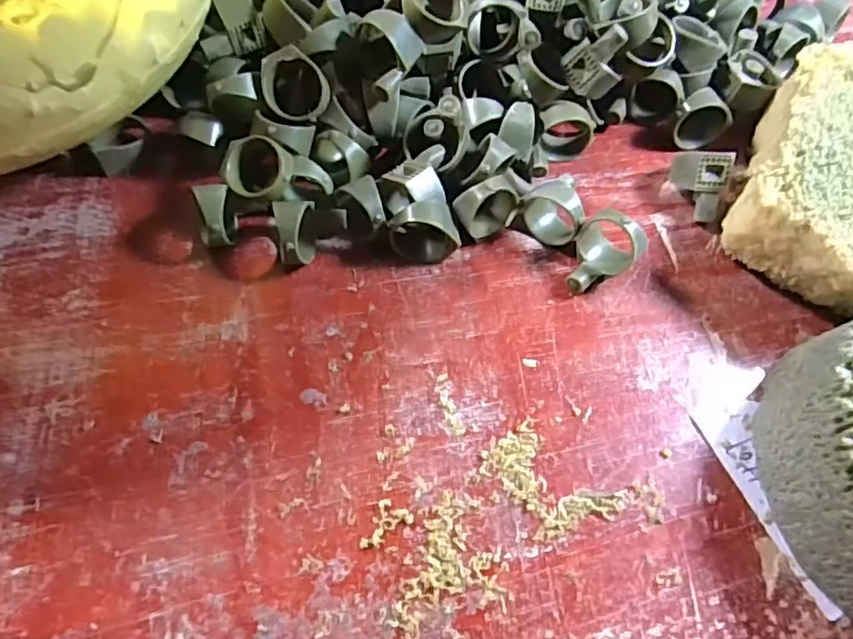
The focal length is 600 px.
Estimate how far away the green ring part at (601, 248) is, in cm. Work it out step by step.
Opposite edges: (566, 281), (647, 239)
True span: about 3.5 cm
Span in pixels = sqrt((647 - 566)^2 + (281 - 239)^2) = 91 px
Depth = focal length * true span / span in pixels = 600 * 3.5 / 91 = 23.1 cm
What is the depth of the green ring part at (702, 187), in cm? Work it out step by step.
Opposite edges: (702, 151), (702, 223)
True span: about 3.1 cm
Span in pixels = 223 - 151 = 72 px
Depth = focal length * true span / span in pixels = 600 * 3.1 / 72 = 25.8 cm
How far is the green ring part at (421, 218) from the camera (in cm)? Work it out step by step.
Opposite edges: (400, 164), (436, 263)
True span: about 4.2 cm
Span in pixels = sqrt((436 - 400)^2 + (263 - 164)^2) = 105 px
Depth = focal length * true span / span in pixels = 600 * 4.2 / 105 = 24.0 cm
